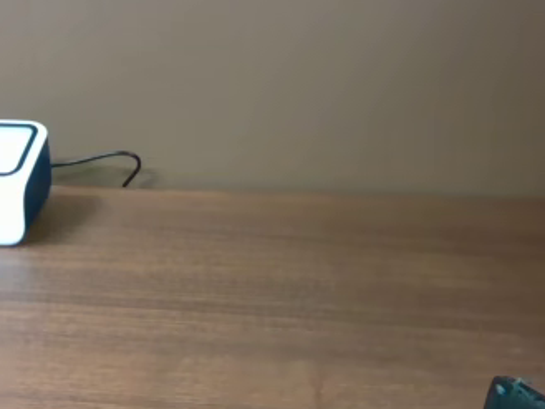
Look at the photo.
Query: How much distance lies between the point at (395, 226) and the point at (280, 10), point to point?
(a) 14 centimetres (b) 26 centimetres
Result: b
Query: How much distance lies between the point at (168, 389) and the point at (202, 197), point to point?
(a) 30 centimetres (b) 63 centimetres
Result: a
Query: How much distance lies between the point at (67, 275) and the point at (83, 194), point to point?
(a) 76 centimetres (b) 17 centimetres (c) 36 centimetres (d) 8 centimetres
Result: b
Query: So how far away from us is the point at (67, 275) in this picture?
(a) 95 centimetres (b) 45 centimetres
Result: b
